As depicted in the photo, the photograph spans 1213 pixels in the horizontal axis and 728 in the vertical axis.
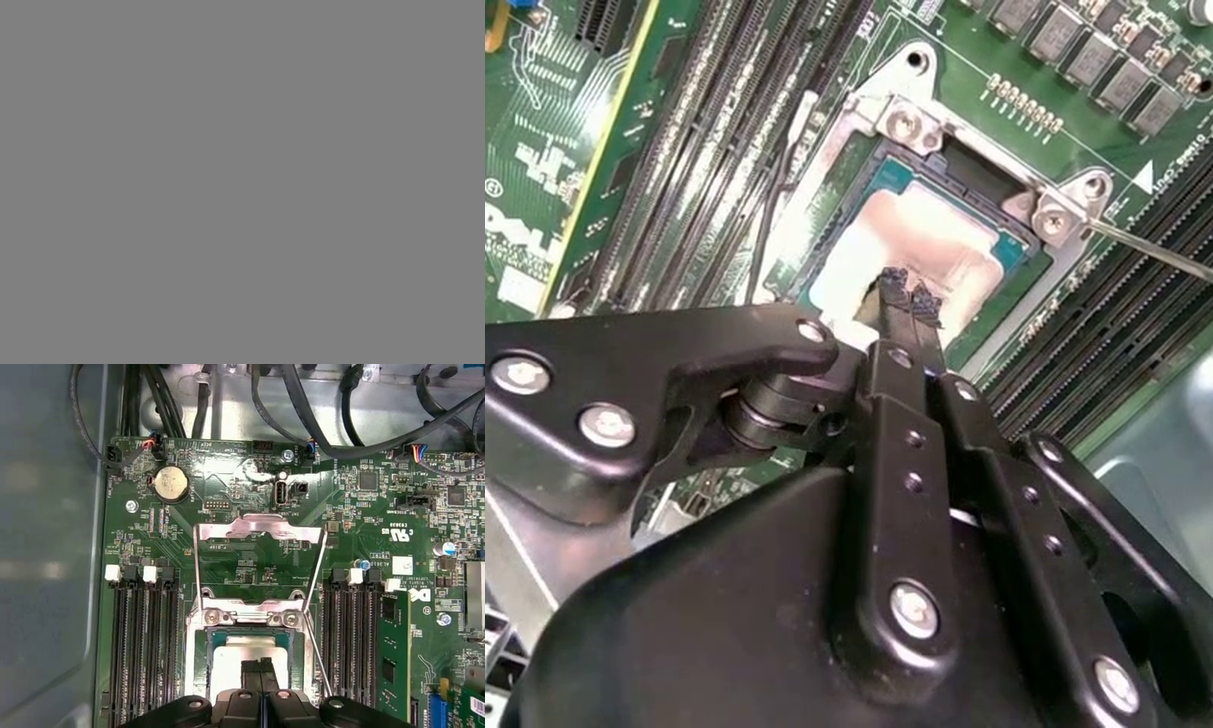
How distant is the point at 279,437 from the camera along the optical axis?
7.95 inches

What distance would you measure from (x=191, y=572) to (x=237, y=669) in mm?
62

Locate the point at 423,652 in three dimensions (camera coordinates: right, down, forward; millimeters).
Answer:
(113, 64, 184)

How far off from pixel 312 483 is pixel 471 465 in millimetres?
106

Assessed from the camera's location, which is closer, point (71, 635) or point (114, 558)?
point (71, 635)

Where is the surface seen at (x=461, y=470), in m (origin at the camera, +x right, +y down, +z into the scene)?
(0.143, -0.051, 0.193)

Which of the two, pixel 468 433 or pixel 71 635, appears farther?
pixel 468 433

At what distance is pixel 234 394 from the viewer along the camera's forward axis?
0.20 m

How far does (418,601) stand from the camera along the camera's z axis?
0.19 m

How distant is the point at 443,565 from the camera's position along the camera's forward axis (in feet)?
0.61

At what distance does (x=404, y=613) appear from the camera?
15.5cm

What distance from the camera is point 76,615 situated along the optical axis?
15.7 centimetres

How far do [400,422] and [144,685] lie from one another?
23.8 centimetres

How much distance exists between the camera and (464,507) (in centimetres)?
19.1

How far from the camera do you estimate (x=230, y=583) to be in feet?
0.60

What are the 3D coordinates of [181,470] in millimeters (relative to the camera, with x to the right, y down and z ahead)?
(-36, -47, 180)

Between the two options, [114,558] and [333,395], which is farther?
[333,395]

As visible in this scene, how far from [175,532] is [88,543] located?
0.05m

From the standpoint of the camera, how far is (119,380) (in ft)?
0.65

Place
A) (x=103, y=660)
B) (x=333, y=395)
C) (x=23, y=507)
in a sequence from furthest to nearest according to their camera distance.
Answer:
(x=333, y=395) > (x=103, y=660) > (x=23, y=507)

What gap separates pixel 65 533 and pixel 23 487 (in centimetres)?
3.6

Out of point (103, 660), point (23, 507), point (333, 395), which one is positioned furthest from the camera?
point (333, 395)

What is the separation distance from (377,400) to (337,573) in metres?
0.13
